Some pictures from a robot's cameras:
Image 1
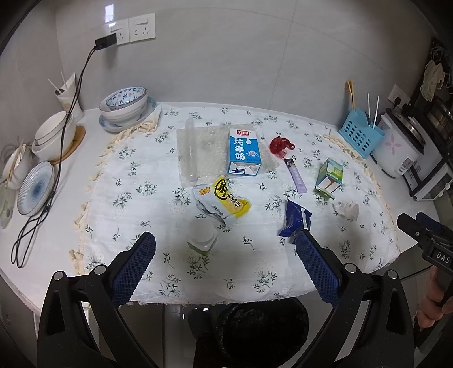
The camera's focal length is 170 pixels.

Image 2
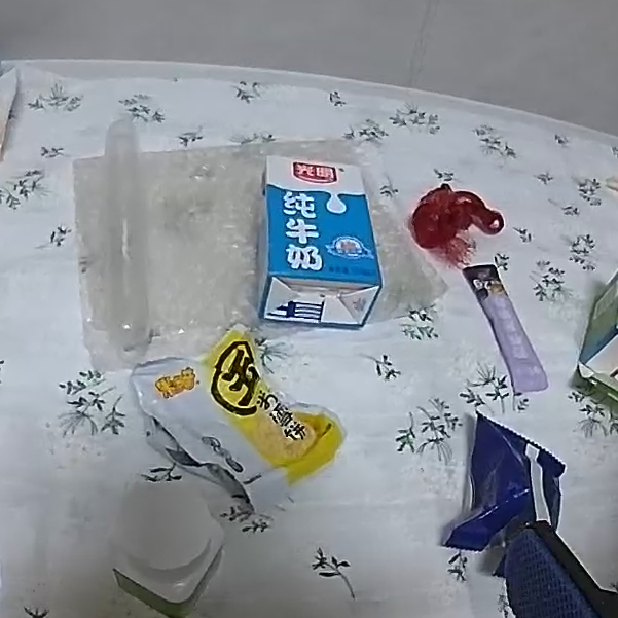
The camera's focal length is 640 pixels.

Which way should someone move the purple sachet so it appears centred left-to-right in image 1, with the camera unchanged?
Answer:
left
